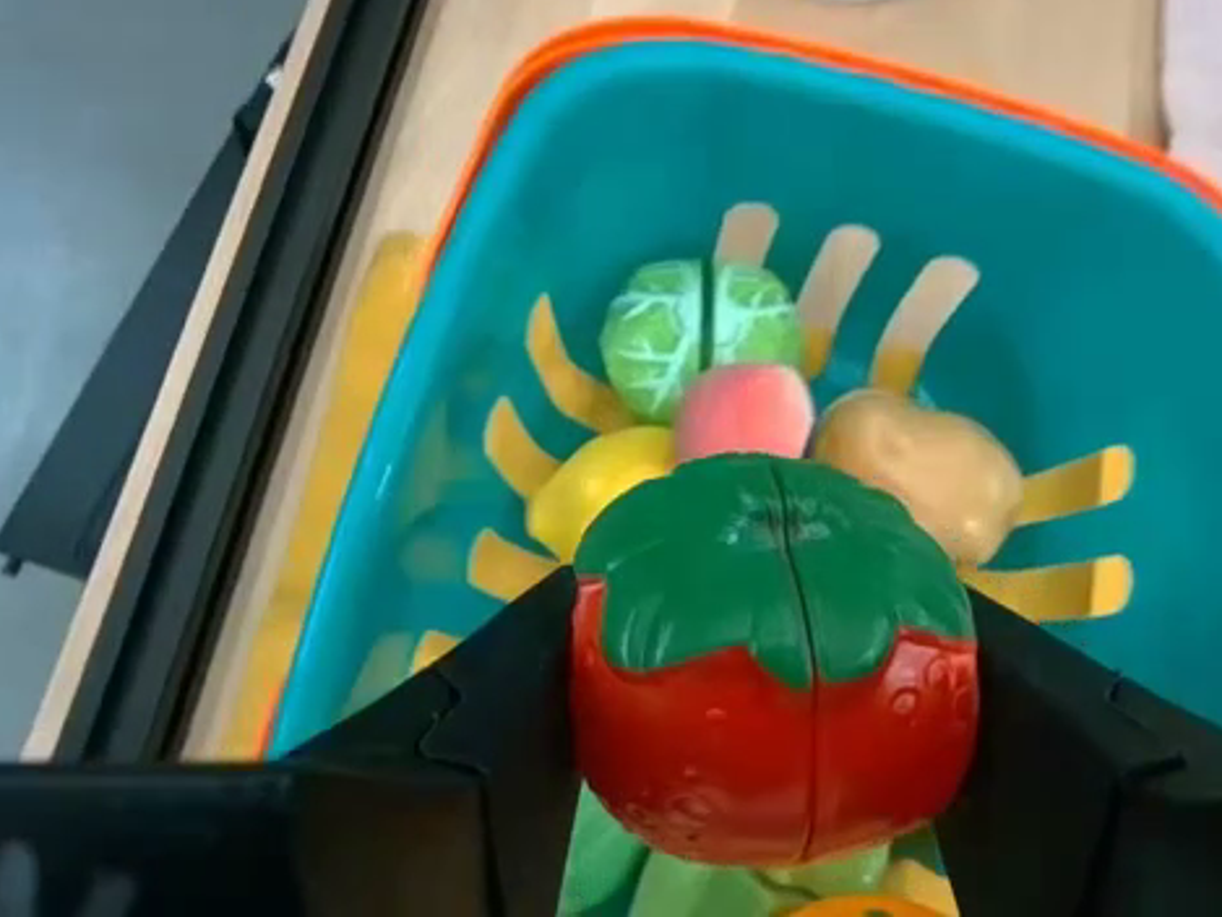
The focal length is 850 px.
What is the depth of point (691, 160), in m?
0.190
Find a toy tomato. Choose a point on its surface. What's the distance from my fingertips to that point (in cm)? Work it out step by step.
Where the fingertips would meet: at (750, 604), depth ≈ 11.0 cm
Toy tomato: at (777, 644), depth ≈ 7.4 cm
Forward = object depth - fingertip depth = 7.4 - 11.0 = -3.6 cm
Right of the fingertips ≈ -0.1 cm
Down from the fingertips ≈ -0.3 cm
Straight-line distance = √(forward² + right² + down²) = √((-3.6)² + (-0.1)² + (-0.3)²) = 3.6 cm
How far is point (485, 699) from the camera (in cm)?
6.8
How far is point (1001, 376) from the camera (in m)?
0.231
